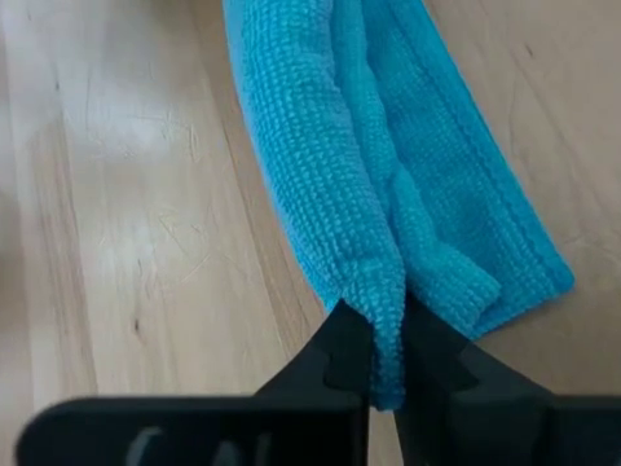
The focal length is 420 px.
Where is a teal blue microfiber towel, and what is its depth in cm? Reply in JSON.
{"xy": [409, 218], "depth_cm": 10.8}
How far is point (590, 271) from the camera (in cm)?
9.6
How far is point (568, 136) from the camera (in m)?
0.10
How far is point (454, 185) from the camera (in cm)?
11.3
